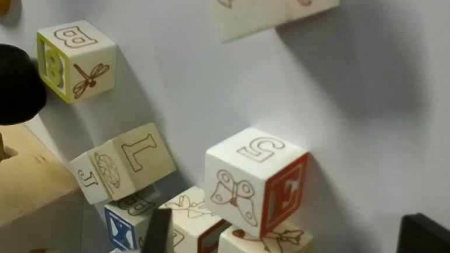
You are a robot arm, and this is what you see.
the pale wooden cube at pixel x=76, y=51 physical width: 4.6 centimetres
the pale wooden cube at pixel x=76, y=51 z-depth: 22.1 centimetres
